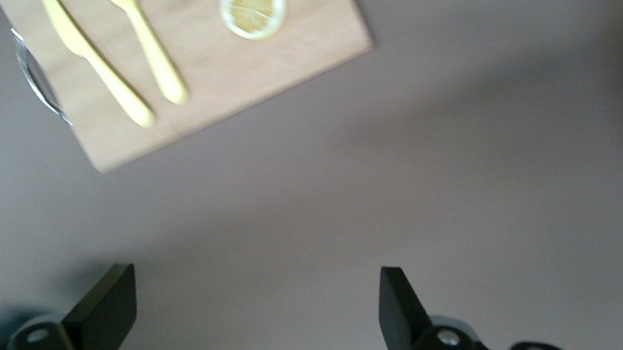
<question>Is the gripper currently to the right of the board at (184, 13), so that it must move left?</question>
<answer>yes</answer>
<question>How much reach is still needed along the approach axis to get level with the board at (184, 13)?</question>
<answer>About 0.26 m, forward only.</answer>
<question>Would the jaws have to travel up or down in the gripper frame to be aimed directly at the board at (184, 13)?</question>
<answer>You'd move up.</answer>
